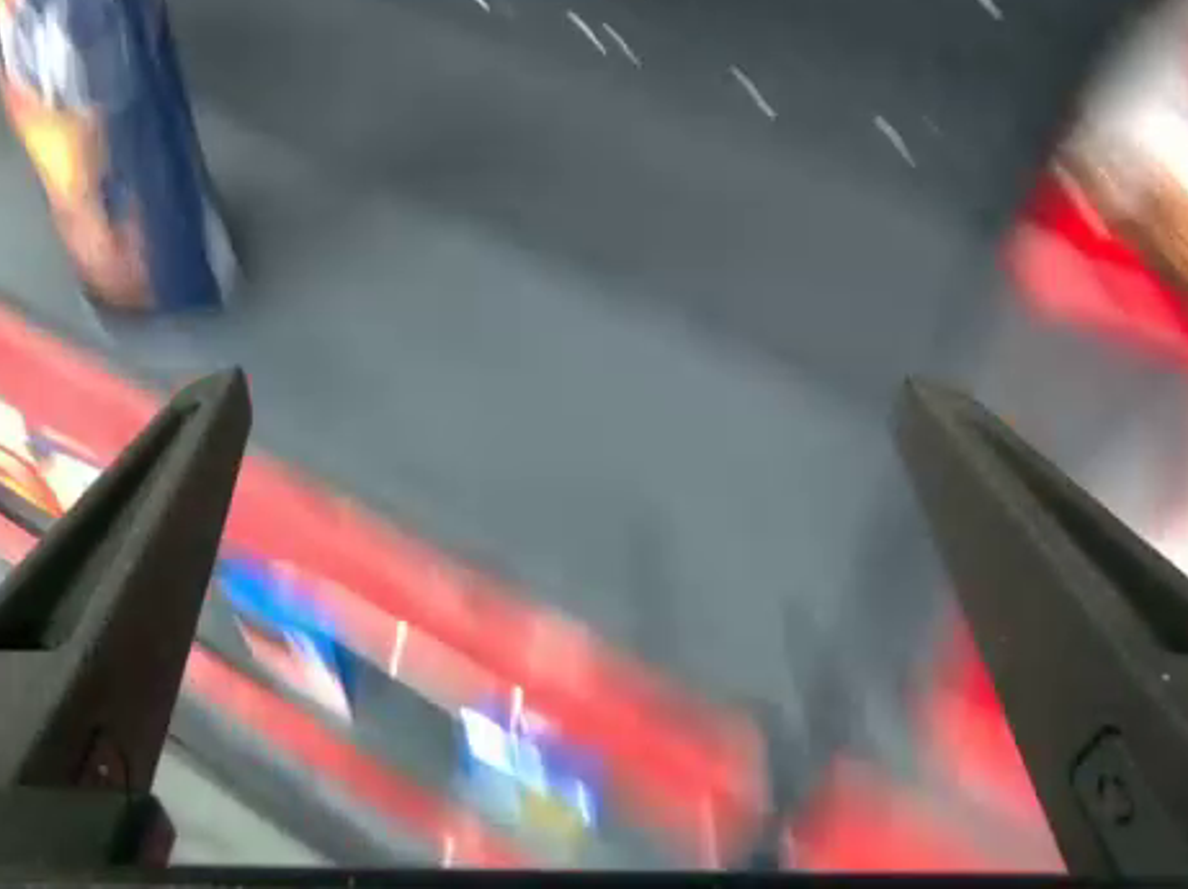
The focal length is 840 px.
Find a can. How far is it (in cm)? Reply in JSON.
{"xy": [65, 16], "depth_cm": 24.8}
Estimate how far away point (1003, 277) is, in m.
0.403
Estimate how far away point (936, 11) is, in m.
0.375
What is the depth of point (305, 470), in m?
0.311
